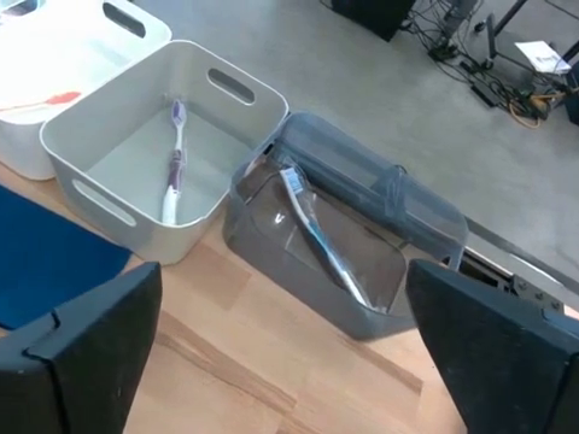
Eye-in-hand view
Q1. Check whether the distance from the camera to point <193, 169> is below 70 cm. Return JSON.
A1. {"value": true}

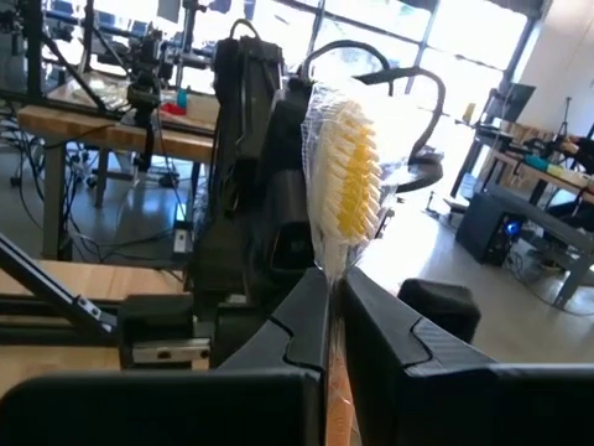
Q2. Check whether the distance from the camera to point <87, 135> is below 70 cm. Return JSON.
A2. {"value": false}

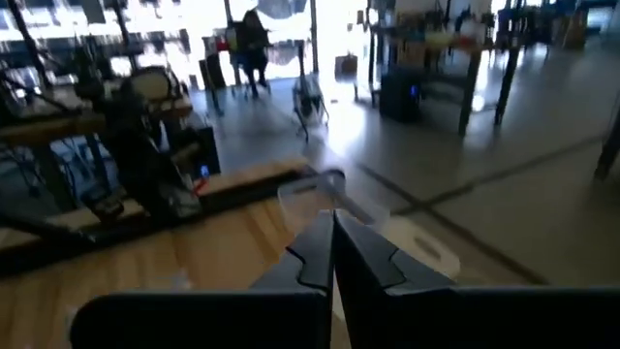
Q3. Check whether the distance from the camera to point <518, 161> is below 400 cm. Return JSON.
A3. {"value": true}

